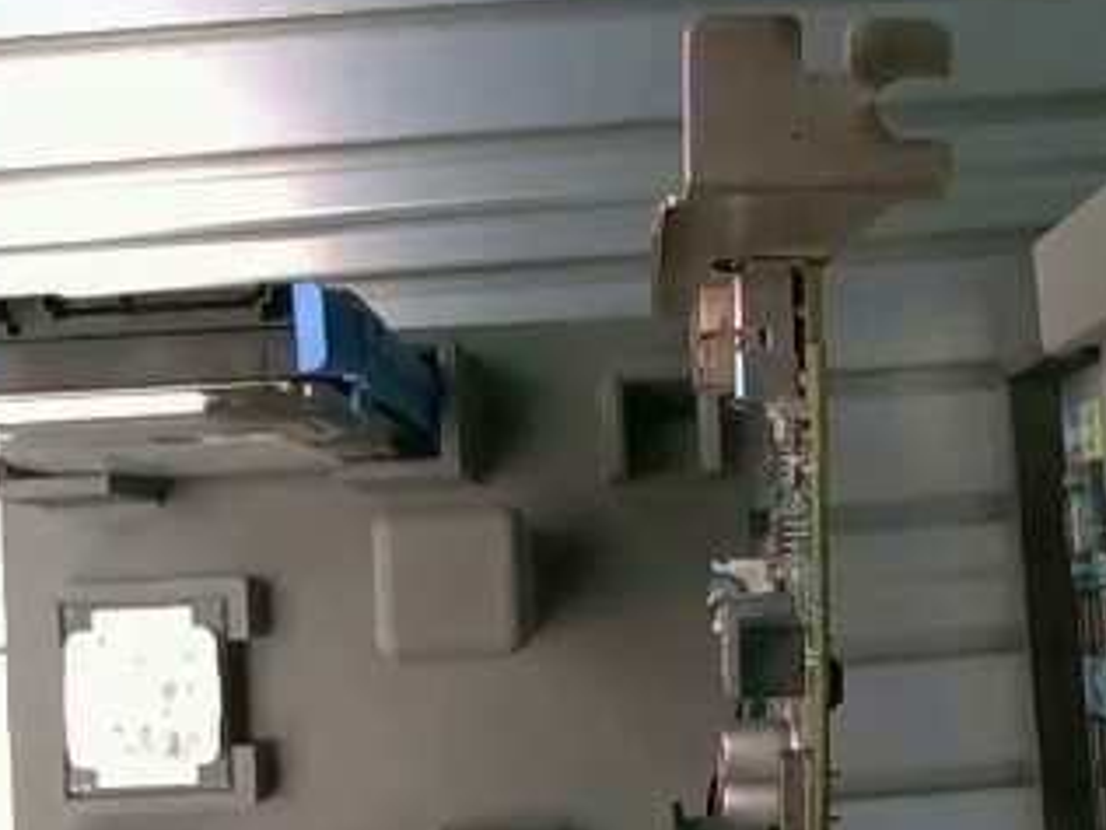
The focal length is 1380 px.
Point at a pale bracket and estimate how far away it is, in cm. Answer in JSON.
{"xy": [792, 159], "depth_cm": 13.3}
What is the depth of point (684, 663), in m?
0.405
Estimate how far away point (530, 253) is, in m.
0.414
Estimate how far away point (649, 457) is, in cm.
39.4
